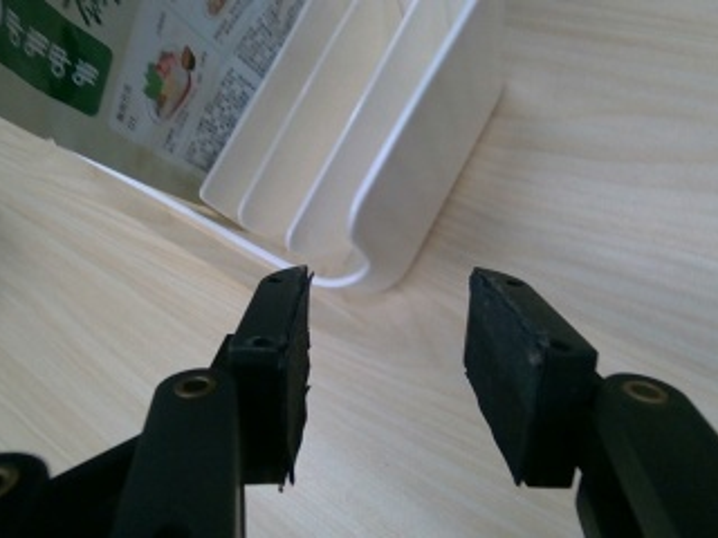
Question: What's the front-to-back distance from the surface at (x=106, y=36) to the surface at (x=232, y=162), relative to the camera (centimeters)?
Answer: Approximately 6.1 cm

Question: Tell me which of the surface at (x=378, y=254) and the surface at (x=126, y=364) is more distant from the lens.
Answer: The surface at (x=126, y=364)

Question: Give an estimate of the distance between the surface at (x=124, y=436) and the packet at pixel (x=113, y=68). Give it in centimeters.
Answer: Approximately 20.6 cm

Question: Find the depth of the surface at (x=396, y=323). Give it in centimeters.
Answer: Approximately 23.1 cm

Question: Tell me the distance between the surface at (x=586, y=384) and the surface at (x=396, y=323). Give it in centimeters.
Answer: Approximately 16.2 cm

